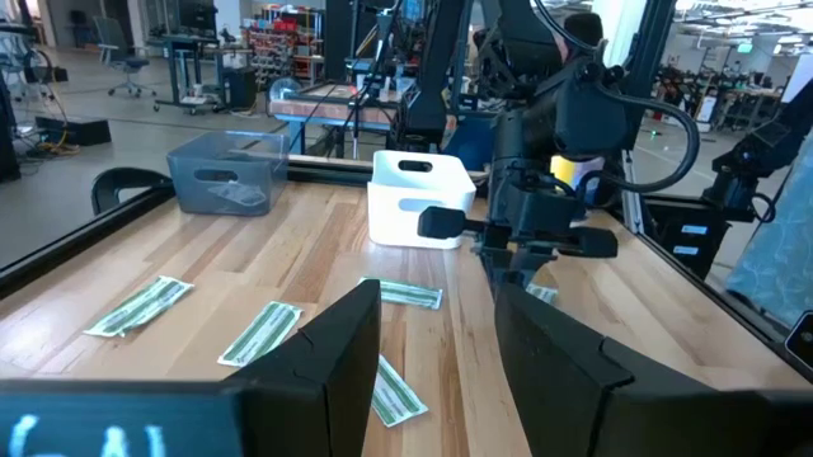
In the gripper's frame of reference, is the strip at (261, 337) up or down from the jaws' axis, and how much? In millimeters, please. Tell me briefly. Moving 152 mm down aligns it.
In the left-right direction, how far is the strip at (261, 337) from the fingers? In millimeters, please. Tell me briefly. 140 mm left, approximately.
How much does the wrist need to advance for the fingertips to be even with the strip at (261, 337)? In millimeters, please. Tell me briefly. 207 mm or so.
